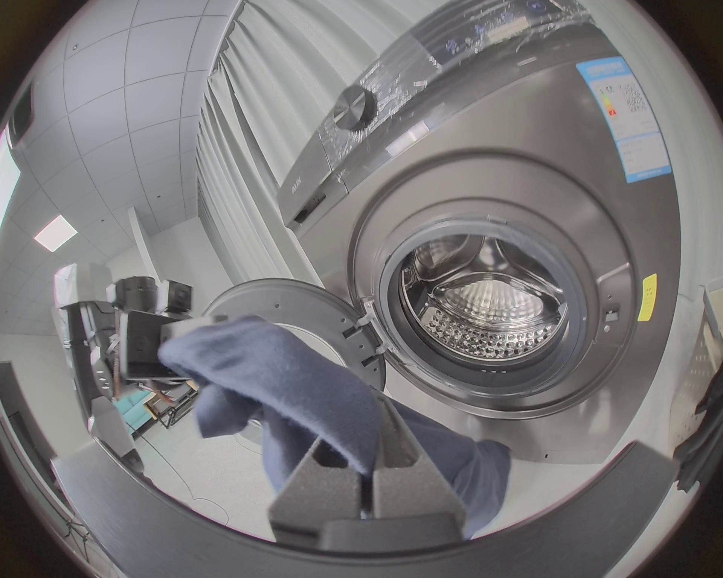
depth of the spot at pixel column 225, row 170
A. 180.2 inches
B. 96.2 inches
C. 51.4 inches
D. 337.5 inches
C
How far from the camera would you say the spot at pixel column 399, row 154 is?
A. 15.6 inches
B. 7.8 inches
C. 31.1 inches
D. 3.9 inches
B
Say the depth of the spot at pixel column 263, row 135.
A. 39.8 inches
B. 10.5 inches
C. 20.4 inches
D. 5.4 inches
A
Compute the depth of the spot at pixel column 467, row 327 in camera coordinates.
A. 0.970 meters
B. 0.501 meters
B
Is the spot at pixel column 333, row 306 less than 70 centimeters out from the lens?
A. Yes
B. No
A
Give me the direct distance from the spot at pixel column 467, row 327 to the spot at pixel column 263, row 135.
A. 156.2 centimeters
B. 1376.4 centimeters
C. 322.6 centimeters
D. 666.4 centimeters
A
